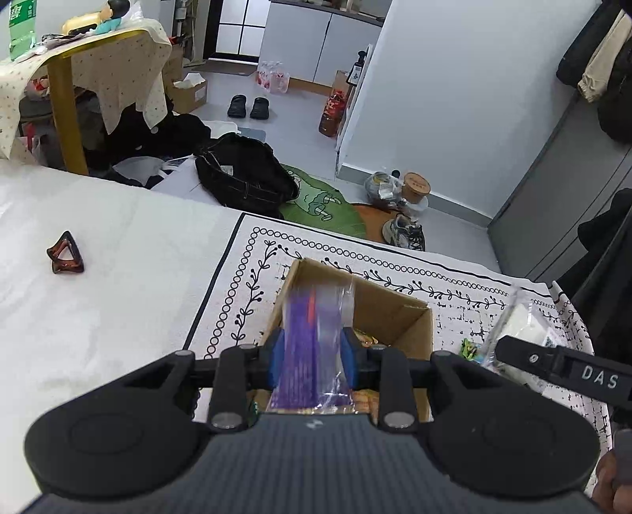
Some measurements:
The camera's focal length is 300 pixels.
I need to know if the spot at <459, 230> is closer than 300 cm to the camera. Yep
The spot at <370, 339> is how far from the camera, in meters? Maybe 0.345 m.
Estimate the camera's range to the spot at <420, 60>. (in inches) Roughly 37.3 in.
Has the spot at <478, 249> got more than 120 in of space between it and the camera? Nope
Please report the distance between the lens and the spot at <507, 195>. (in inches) Close to 52.1 in.
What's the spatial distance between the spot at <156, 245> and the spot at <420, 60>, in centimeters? About 120.2 cm.
